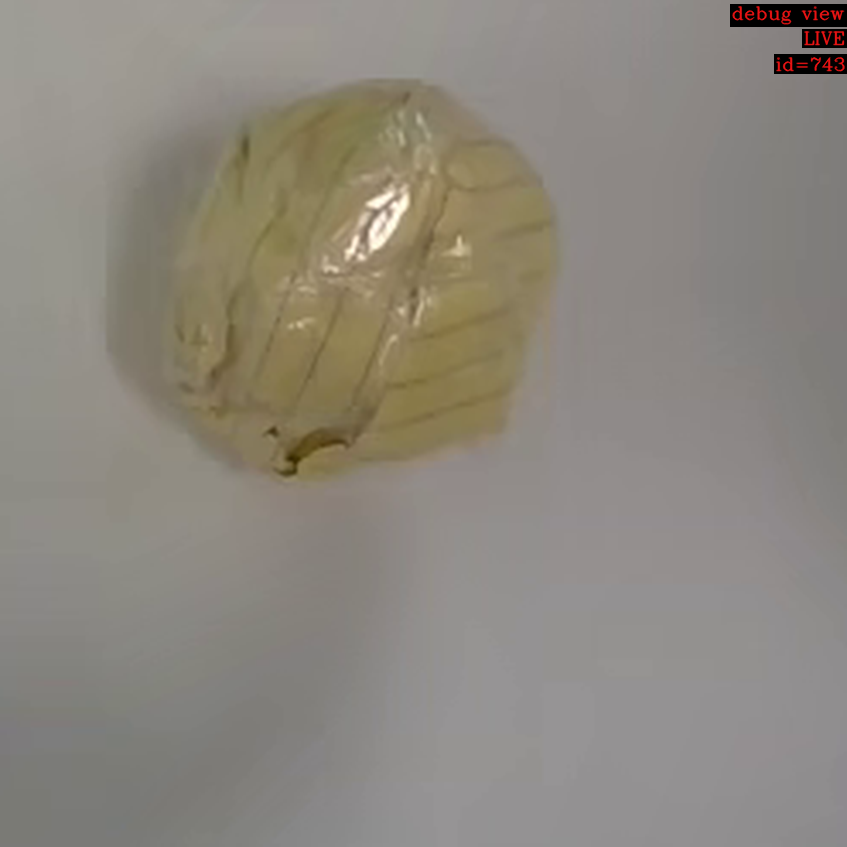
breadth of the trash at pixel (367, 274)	6.4 cm.
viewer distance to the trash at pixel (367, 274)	20.3 cm.
